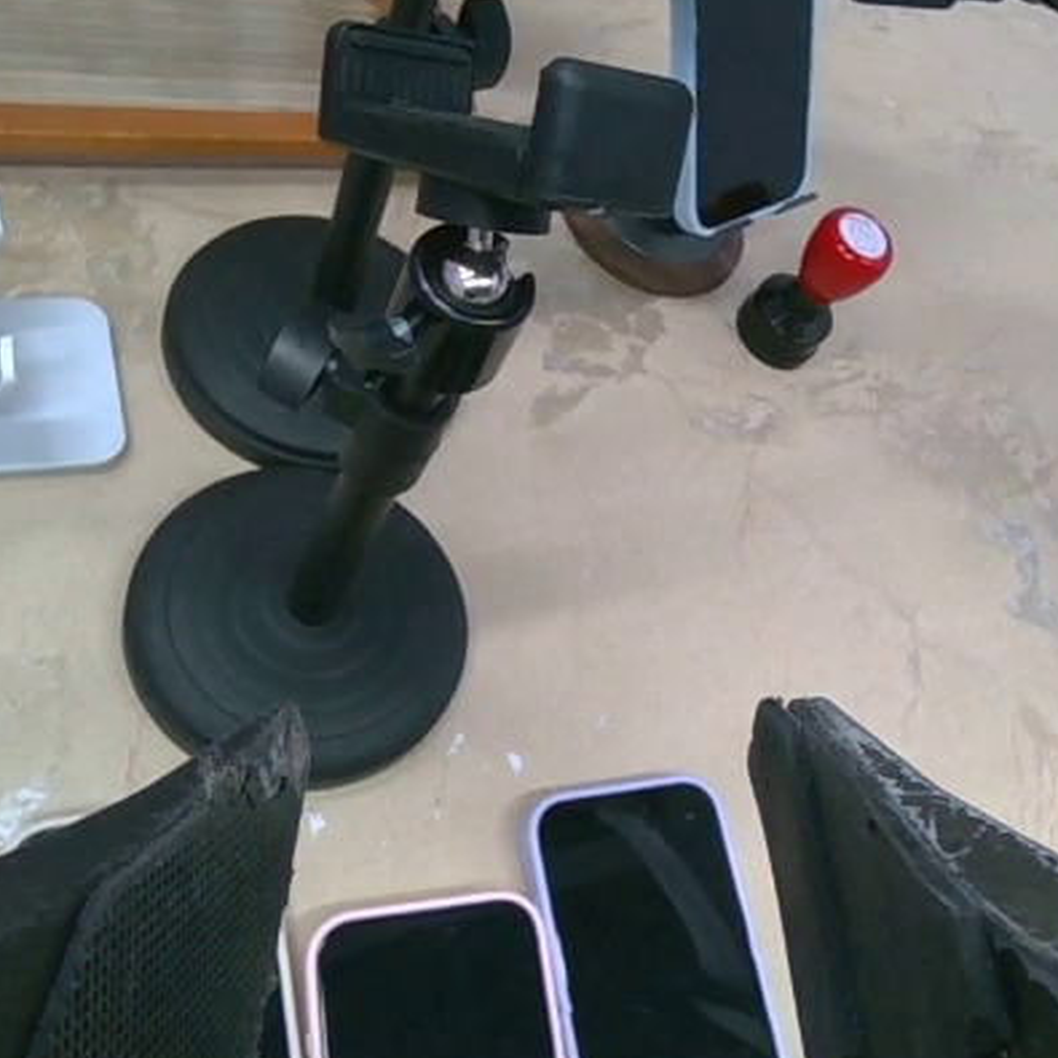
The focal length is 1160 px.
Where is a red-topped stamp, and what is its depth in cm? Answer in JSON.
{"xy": [823, 279], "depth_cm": 49.2}
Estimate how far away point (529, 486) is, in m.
0.453
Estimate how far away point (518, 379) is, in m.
0.474
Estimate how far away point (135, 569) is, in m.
0.368
